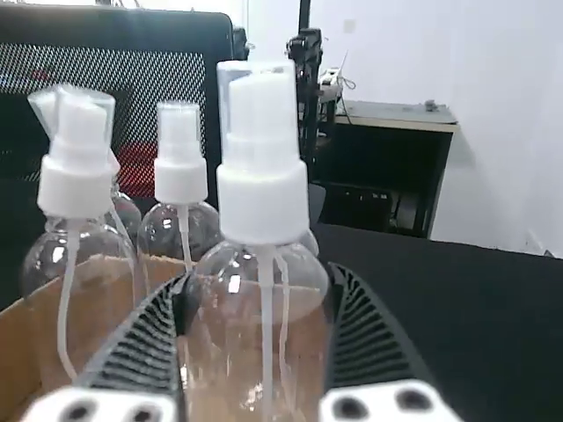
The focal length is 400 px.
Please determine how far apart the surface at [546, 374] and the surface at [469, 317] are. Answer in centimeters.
Roughly 5.4 centimeters
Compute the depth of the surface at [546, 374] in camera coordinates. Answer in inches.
Roughly 8.8 inches
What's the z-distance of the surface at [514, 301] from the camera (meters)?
Roughly 0.285 meters
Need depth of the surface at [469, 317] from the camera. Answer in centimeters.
Roughly 26.7 centimeters
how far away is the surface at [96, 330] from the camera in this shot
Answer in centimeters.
Roughly 15.1 centimeters
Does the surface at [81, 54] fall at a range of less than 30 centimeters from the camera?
No
